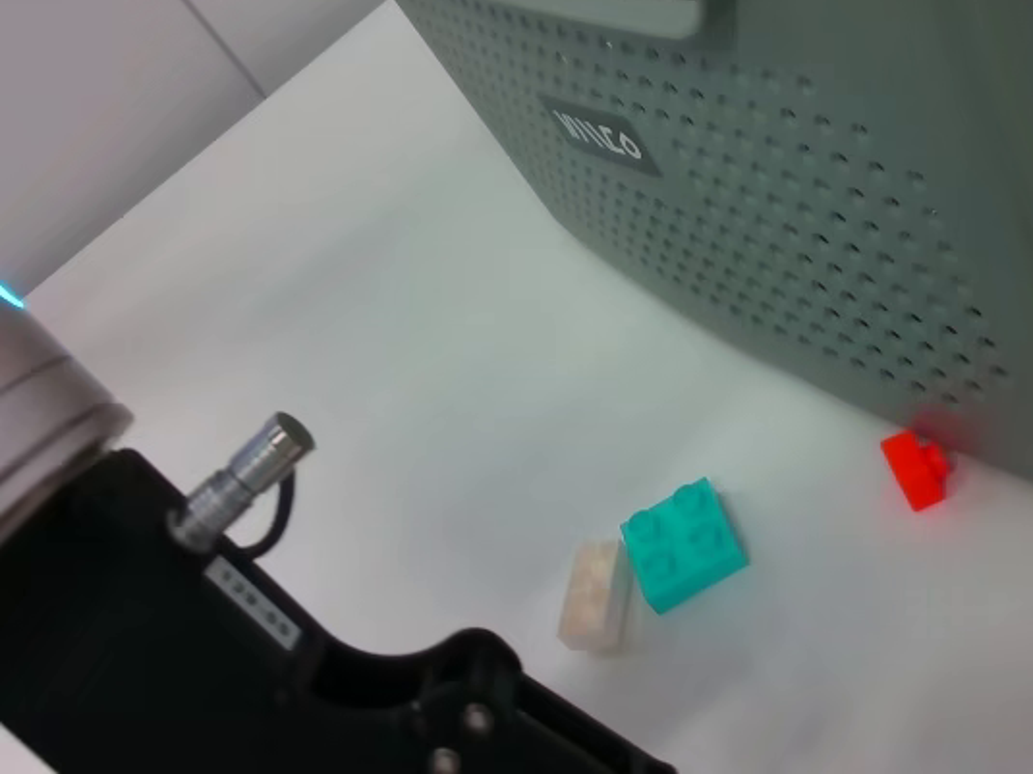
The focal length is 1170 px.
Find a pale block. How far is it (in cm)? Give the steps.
Pixel: (595, 593)
Opposite edges: (587, 650), (607, 540)
Size in the image = sqrt((607 - 587)^2 + (650 - 540)^2) = 112 px
Real size: about 3.5 cm
Distance from the camera = focal length * real size / size in the image = 1170 * 3.5 / 112 = 36.6 cm
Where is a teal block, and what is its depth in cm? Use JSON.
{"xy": [686, 545], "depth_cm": 34.7}
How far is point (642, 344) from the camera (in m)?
0.435
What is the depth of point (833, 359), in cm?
33.0
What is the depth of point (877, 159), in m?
0.233
